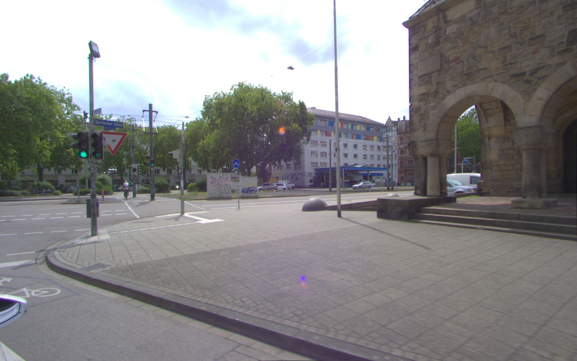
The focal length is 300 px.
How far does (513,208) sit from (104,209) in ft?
62.9

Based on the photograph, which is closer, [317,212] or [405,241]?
[405,241]

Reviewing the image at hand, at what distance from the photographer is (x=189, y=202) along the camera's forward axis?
2219 cm

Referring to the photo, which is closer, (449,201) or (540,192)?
(540,192)

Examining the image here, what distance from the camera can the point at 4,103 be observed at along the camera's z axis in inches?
1414

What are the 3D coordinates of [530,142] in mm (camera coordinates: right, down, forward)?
(6354, -1107, 7745)

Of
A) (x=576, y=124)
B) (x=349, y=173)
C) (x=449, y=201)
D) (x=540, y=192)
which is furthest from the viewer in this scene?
(x=349, y=173)

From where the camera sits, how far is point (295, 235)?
7433 mm

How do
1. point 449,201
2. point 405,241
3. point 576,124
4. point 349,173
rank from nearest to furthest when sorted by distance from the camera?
point 405,241 < point 449,201 < point 576,124 < point 349,173

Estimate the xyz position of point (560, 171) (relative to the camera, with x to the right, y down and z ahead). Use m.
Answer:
(10.92, -0.58, 11.89)

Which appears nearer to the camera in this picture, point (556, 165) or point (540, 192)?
point (540, 192)

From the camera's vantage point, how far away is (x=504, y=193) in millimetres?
12846

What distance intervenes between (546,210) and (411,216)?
3178 millimetres

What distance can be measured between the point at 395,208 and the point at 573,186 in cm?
844

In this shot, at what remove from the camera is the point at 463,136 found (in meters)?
78.5

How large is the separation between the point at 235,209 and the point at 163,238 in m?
9.29

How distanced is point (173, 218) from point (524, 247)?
12.3 metres

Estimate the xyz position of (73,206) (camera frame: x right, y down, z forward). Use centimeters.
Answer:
(-1402, 126, 1922)

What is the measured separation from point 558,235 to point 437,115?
16.3 ft

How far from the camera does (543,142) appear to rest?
25.0 feet

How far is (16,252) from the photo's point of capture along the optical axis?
7.17 m

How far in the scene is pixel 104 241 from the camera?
798 cm

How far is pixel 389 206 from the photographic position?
9475 mm
